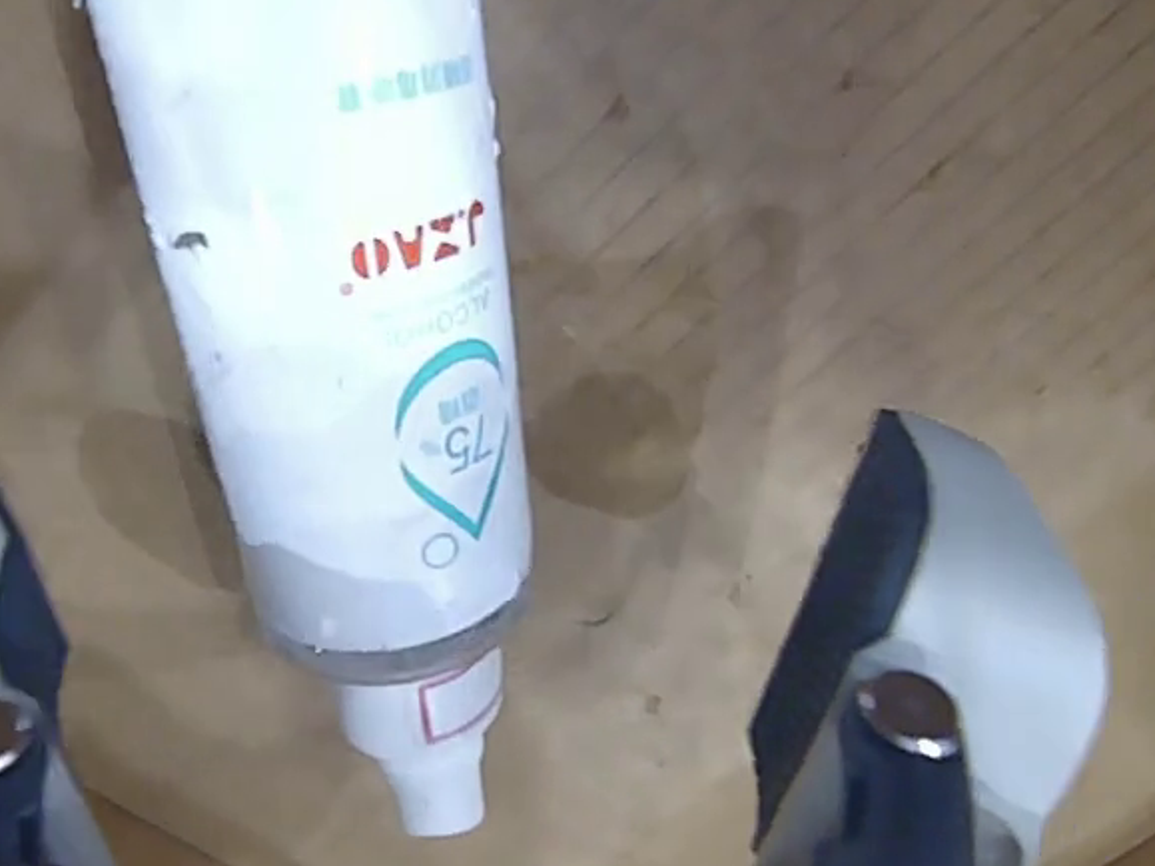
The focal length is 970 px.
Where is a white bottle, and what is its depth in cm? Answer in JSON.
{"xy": [310, 234], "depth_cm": 10.5}
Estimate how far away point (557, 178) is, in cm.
14.4
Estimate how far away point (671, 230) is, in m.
0.149
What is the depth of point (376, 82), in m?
0.101
